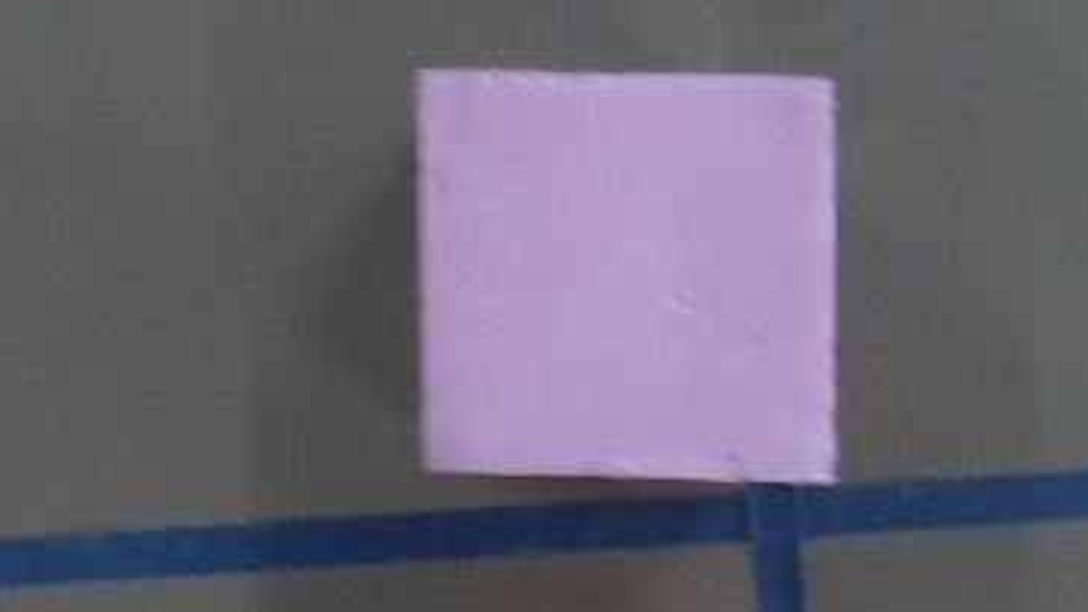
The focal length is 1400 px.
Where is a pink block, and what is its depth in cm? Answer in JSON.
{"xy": [625, 230], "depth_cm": 21.1}
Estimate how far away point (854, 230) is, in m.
0.27
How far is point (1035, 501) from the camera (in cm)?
27.2
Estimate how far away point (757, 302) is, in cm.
21.1
